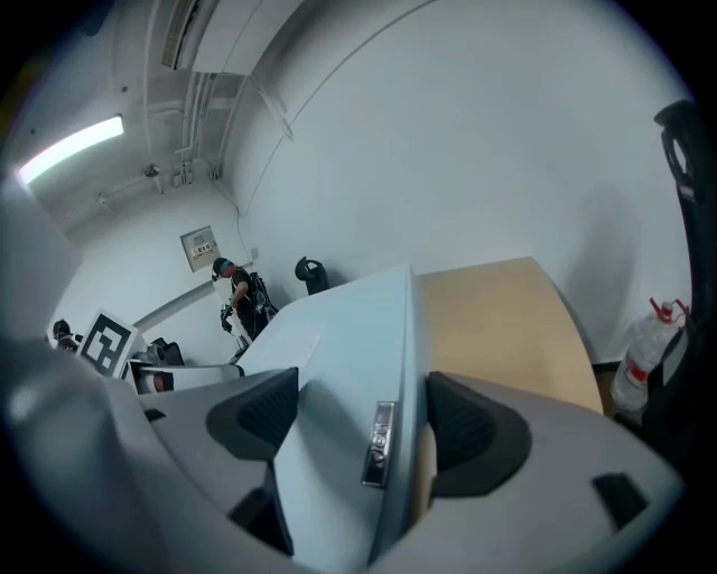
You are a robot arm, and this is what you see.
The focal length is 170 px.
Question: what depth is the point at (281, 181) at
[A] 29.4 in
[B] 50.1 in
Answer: [B]

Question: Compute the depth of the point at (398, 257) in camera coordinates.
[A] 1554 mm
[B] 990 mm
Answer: [B]

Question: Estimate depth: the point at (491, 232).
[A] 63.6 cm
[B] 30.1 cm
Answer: [A]

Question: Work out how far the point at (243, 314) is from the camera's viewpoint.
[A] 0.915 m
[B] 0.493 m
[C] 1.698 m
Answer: [C]

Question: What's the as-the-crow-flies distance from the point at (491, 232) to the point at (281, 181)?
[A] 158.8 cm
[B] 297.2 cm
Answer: [A]

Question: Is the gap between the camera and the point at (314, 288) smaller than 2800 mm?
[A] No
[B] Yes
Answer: [B]

